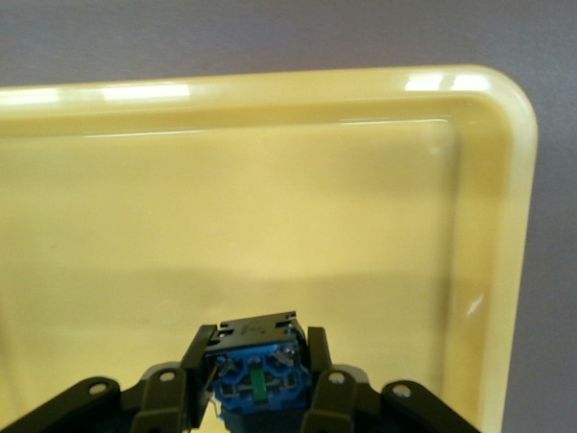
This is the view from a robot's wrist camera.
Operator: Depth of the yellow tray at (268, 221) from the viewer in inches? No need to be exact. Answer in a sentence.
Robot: In camera coordinates, the yellow tray at (268, 221) has a depth of 8 inches.
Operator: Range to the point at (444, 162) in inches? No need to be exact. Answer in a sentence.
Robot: From where the picture was taken, the point at (444, 162) is about 8 inches away.
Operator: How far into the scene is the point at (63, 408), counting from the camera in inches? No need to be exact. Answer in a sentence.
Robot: The camera is separated from the point at (63, 408) by 4 inches.
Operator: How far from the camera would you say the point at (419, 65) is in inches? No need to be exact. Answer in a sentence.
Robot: The point at (419, 65) sits 7 inches from the camera.
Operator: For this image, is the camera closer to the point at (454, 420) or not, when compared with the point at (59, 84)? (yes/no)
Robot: yes
